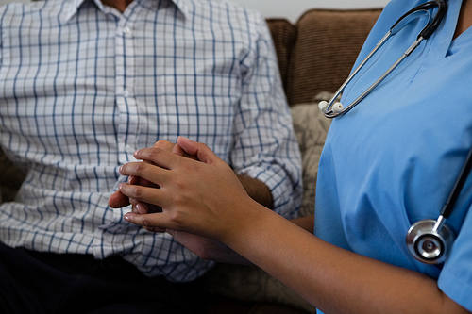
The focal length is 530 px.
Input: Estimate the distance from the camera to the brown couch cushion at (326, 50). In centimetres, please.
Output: It's about 105.8 centimeters away.
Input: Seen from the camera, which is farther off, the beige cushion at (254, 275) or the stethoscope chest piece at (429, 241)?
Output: The beige cushion is deeper.
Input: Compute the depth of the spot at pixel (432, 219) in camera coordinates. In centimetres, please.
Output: That's 51.1 centimeters.
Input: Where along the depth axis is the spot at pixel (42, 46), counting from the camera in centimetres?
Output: 93.3 centimeters or so.
